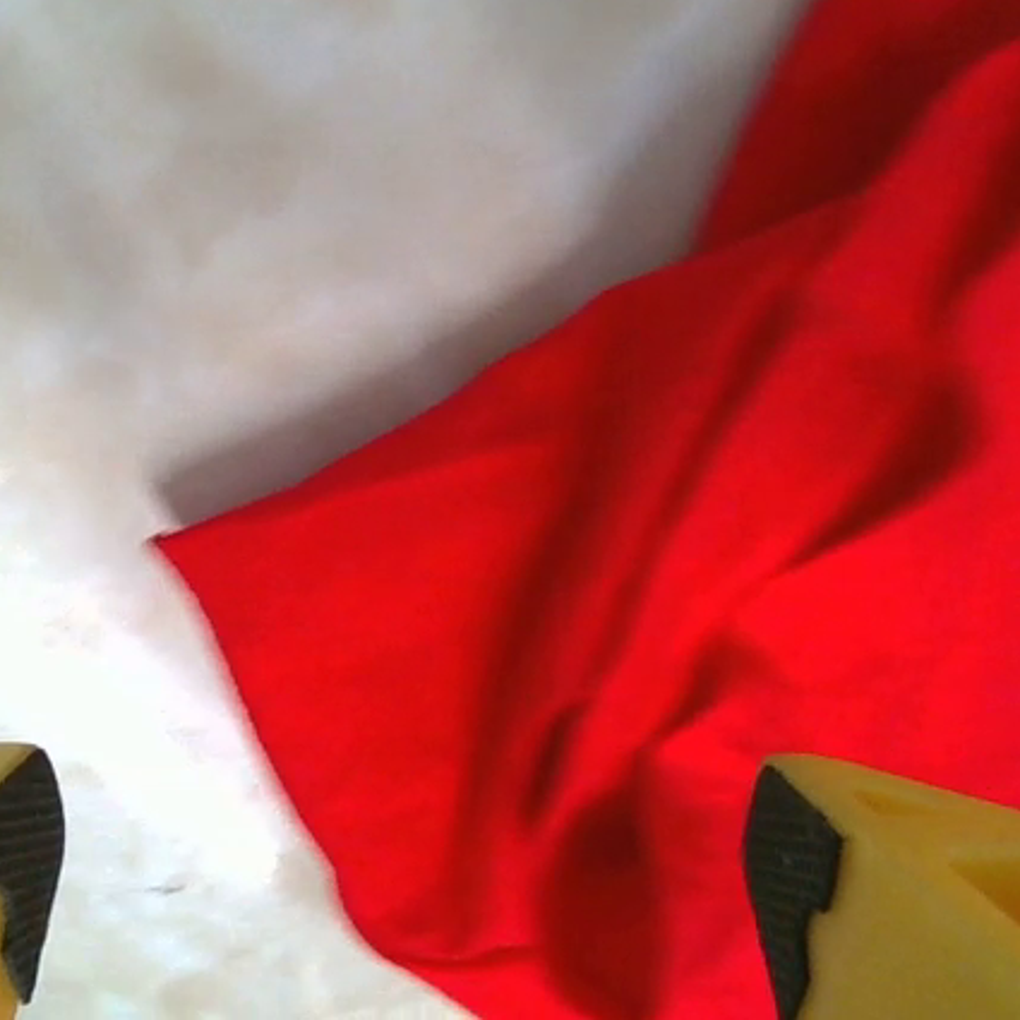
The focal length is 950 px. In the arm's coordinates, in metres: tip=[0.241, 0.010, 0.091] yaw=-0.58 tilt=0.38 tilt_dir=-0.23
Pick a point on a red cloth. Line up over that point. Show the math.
Red cloth: pixel (829, 490)
Spot straight below the gripper: (262, 546)
Gap right in the image ≈ 0.090 m
Gap up in the image ≈ 0.006 m
Image right, in the arm's axes = (cos(yaw), sin(yaw)) = (cos(-0.58), sin(-0.58)) = (0.836, -0.548)
Image up, in the arm's axes = (-sin(yaw), cos(yaw)) = (0.548, 0.836)
Move = gap right · image right + gap up · image up = 0.090 · (0.836, -0.548) + 0.006 · (0.548, 0.836) = (0.079, -0.044) m
Goal = tip + move = (0.241, 0.010) + (0.079, -0.044) = (0.320, -0.034) m
Distance to move = √(0.079² + (-0.044)²) = 0.090 m
Lined up to begin with (within 0.02 m)? 0.090 ≥ 0.02, so no
